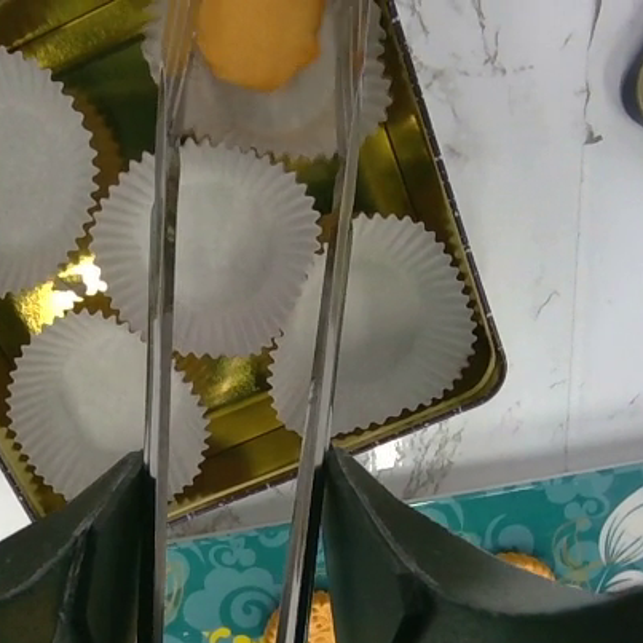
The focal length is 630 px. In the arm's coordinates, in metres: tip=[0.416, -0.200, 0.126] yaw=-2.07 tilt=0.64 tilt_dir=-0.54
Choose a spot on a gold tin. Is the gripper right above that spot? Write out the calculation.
Gold tin: at (83, 40)
Going straight down, the gripper lands at: (228, 383)
Gap right in the picture: about -0.047 m
Gap up in the picture: about 0.115 m
Picture right, in the arm's axes = (cos(yaw), sin(yaw)) = (cos(-2.07), sin(-2.07)) = (-0.479, -0.878)
Picture up, in the arm's axes = (-sin(yaw), cos(yaw)) = (0.878, -0.479)
Move = gap right * picture right + gap up * picture up = -0.047 * (-0.479, -0.878) + 0.115 * (0.878, -0.479) = (0.123, -0.014) m
New position = tip + move = (0.416, -0.200) + (0.123, -0.014) = (0.539, -0.214) m
Length of the move = sqrt(0.123^2 + (-0.014)^2) = 0.124 m
Lined up (within 0.02 m)? 0.124 >= 0.02, so no
